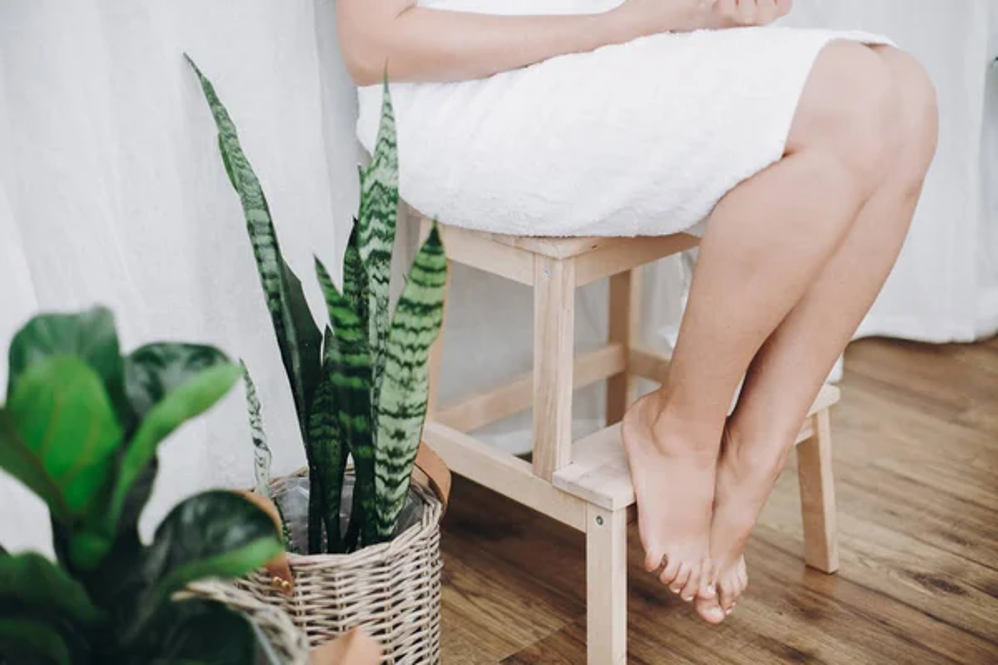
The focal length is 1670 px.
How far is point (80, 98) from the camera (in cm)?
174.0
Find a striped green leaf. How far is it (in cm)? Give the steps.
Position in the image: (271, 266)
Endpoints: (188, 57), (305, 436)
Size in pixels = √((305 − 188)² + (436 − 57)²) = 397 px
Actual size ≈ 39.1 cm
Distance = focal length × actual size ÷ size in pixels = 1670 × 39.1 ÷ 397 = 164.5 cm
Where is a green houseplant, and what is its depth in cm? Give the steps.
Position in the image: (353, 413)
Endpoints: (188, 59), (393, 662)
Size in pixels = √((393 − 188)² + (662 − 59)²) = 637 px
Actual size ≈ 61.8 cm
Distance = focal length × actual size ÷ size in pixels = 1670 × 61.8 ÷ 637 = 162.0 cm
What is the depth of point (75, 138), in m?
1.75
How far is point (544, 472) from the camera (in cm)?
186.6
